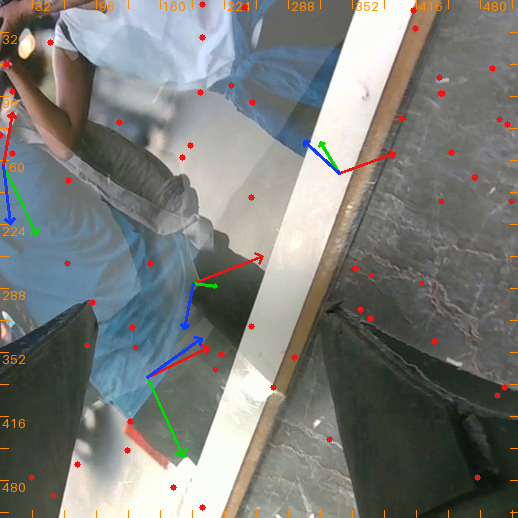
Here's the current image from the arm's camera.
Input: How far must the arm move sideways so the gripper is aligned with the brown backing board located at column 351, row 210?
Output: right by 46 mm
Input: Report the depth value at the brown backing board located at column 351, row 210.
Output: ~147 mm
